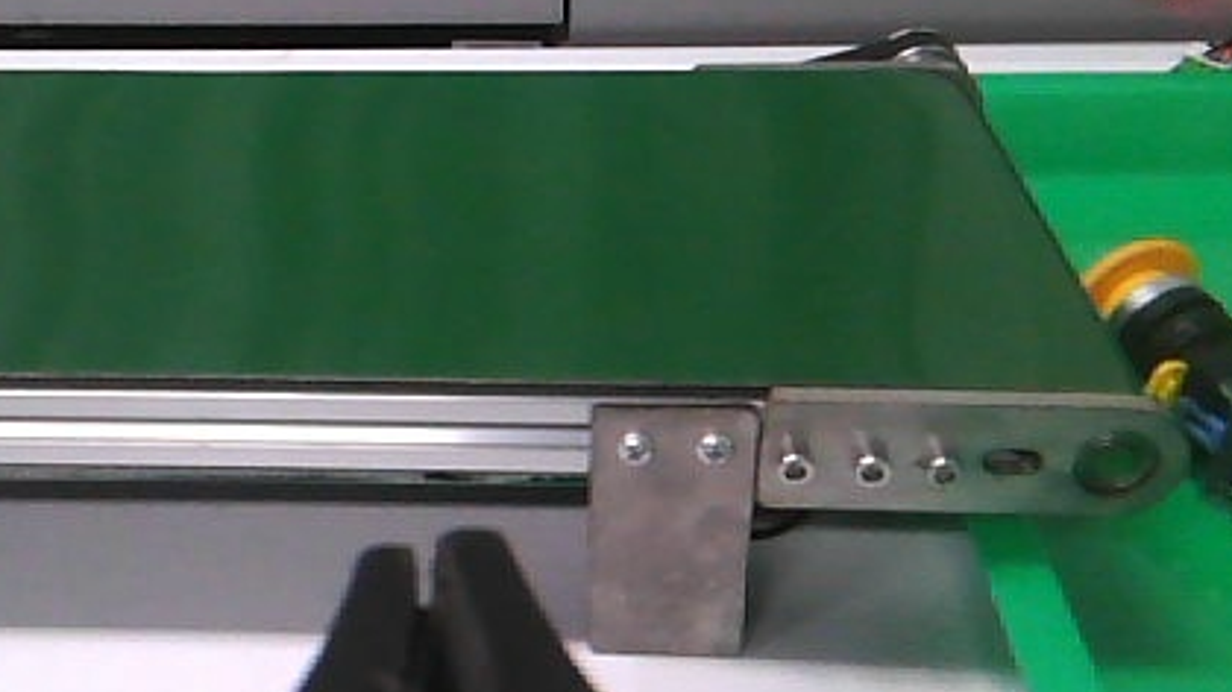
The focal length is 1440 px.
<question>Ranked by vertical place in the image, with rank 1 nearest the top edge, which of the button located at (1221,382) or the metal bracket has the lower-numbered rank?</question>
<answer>the button</answer>
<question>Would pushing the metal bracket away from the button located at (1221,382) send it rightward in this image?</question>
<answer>no</answer>
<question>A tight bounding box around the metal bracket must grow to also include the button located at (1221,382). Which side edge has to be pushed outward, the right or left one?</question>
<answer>right</answer>
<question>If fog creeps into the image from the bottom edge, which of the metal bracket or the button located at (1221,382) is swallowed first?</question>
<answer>the metal bracket</answer>
